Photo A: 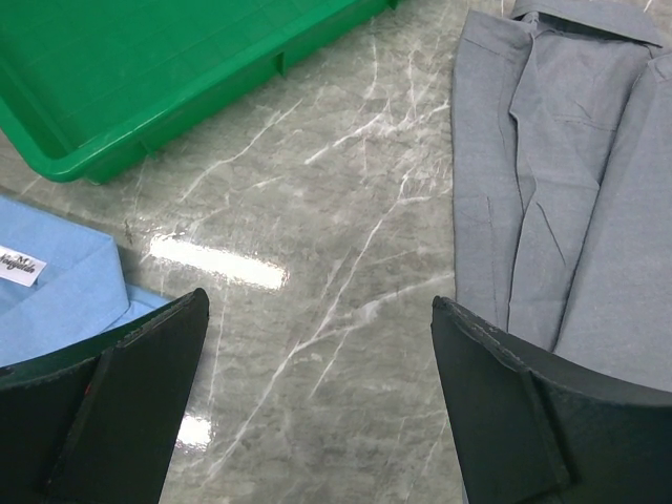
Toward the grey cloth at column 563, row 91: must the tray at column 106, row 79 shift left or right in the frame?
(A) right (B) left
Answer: (A)
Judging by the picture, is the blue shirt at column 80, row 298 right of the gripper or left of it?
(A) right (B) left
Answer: (B)
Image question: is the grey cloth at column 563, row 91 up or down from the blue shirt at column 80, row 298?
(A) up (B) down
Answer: (A)
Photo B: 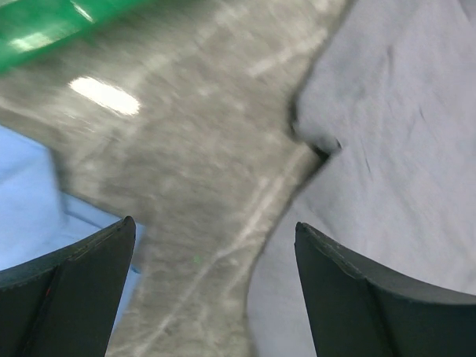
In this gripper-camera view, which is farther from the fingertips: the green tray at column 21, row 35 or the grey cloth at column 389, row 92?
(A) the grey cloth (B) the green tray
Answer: (A)
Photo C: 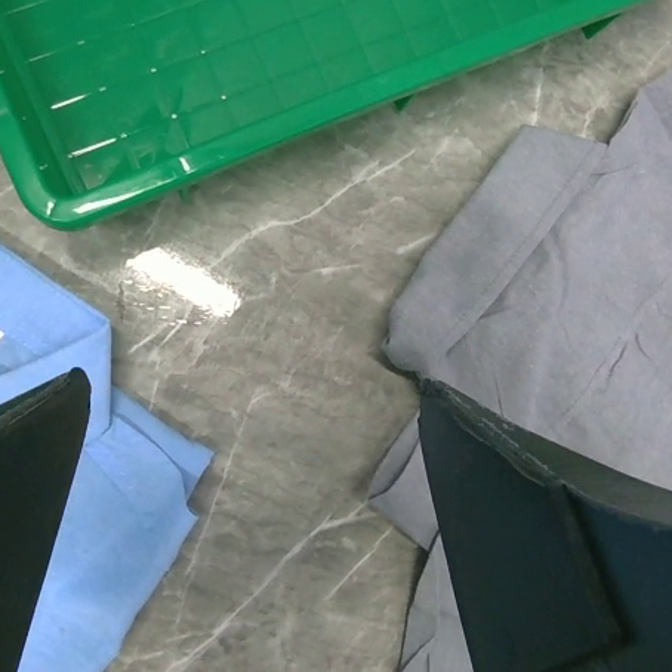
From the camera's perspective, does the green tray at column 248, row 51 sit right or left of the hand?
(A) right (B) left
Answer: (B)
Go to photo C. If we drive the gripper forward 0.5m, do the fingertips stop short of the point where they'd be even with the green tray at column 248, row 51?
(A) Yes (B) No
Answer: (B)
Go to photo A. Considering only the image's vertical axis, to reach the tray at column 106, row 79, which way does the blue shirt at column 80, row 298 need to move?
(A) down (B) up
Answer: (B)
